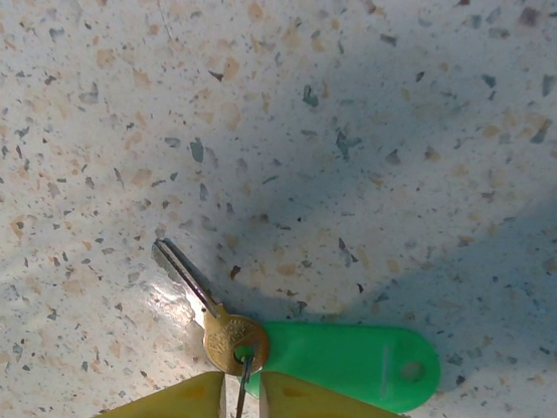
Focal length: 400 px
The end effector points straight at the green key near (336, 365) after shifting 0.9 in to the right and 0.2 in up.
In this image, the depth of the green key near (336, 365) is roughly 3.7 in.
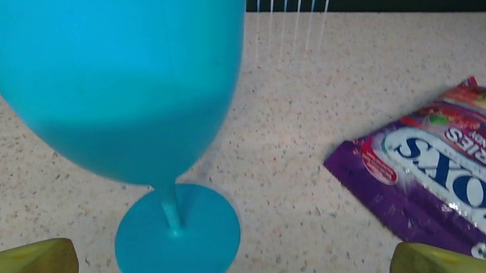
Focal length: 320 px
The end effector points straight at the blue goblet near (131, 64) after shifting 0.9 in to the left and 2.3 in up.
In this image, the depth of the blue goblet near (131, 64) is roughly 2.7 in.
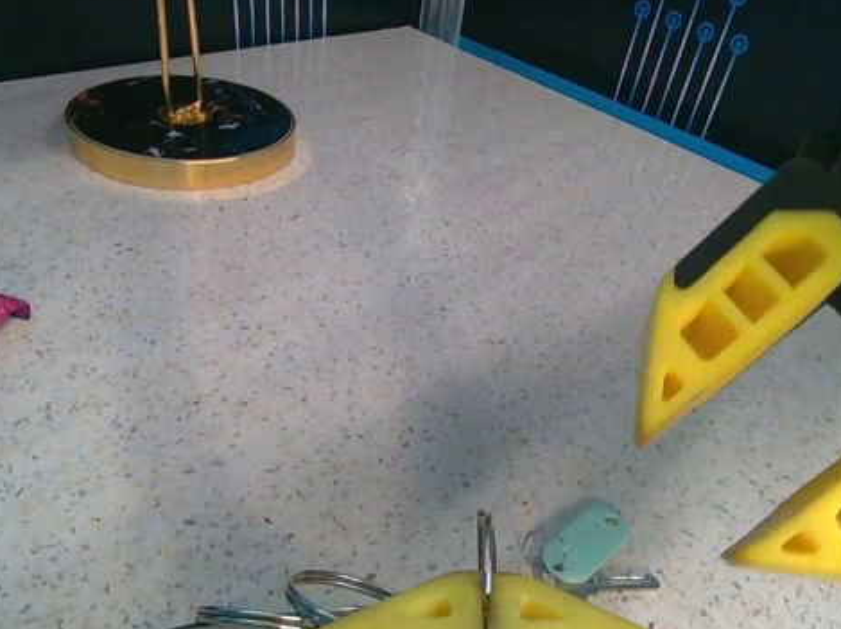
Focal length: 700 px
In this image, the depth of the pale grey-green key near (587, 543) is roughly 11.5 in.
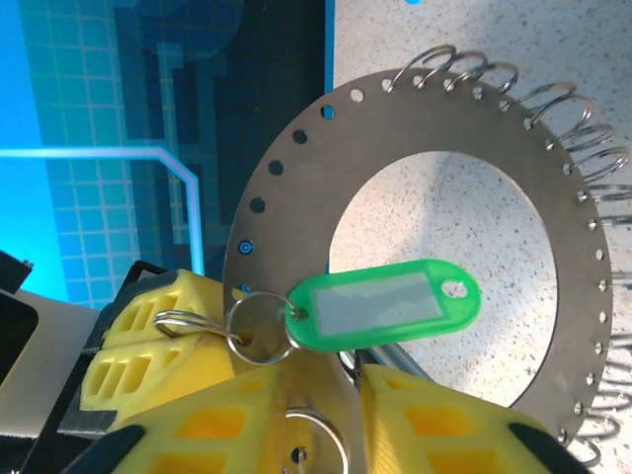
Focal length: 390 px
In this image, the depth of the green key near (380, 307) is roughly 3.8 in.
